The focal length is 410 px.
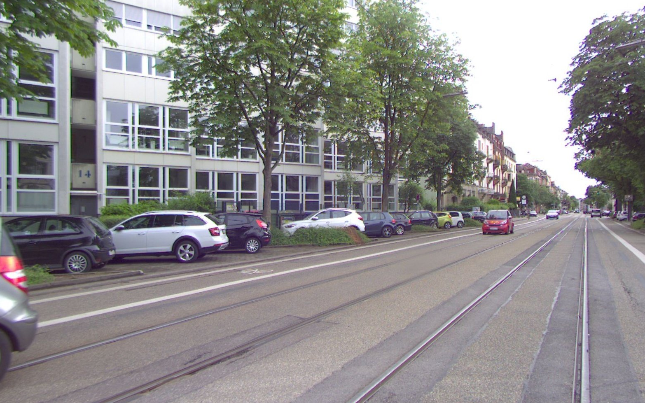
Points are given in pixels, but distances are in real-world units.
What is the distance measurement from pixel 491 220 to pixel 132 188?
22.5 m

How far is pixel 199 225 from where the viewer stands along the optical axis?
39.2 feet

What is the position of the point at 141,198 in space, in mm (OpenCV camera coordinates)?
(-10497, -148, 23082)

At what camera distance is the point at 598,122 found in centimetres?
3557

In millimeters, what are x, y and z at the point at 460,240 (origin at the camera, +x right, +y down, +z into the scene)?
(5933, 1603, 17686)

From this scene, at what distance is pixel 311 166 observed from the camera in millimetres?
33137

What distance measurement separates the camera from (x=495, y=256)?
12.0m

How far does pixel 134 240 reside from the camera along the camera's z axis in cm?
1169

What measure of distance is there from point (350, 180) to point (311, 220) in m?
17.1

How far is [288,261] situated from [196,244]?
9.73 feet

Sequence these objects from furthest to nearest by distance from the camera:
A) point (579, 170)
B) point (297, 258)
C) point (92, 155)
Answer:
point (579, 170) > point (92, 155) > point (297, 258)

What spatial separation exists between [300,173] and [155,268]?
23.3 meters

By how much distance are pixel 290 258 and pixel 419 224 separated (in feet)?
62.6

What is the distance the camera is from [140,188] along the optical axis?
2948 cm

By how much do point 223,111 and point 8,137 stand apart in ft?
28.5

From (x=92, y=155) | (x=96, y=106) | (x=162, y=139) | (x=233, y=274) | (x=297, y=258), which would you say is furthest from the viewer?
(x=92, y=155)

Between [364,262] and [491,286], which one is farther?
[364,262]

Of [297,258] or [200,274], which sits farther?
[297,258]

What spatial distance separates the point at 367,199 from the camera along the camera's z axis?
4334 centimetres

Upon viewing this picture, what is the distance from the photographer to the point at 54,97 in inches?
653

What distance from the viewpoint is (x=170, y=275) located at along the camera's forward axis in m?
8.81

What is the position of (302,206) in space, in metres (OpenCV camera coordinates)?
(-1.65, 0.43, 32.78)

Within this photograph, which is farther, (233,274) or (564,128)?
(564,128)
